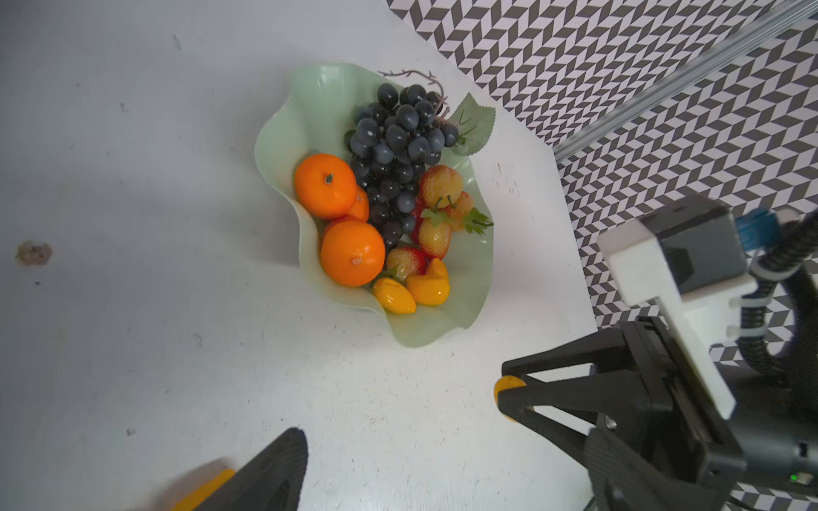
Query: How far are you from the soft green leaf @ (x=473, y=118)? Measure from the fingertips. I need it in cm.
Result: Around 26.0 cm, I'd say.
Query: Given the wrist camera frame, should the end effector be moved up or down to point directly at the fruit bowl @ (x=305, y=130)?
Result: Up, as the camera sees it.
Query: How much further along its pointing direction must the tool tip go to reach the level of the fruit bowl @ (x=305, y=130), in cm?
Result: Close to 16.7 cm.
Query: What's the lateral misalignment of the fruit bowl @ (x=305, y=130) relative to the jaws, in cm?
Result: Probably 9.1 cm left.
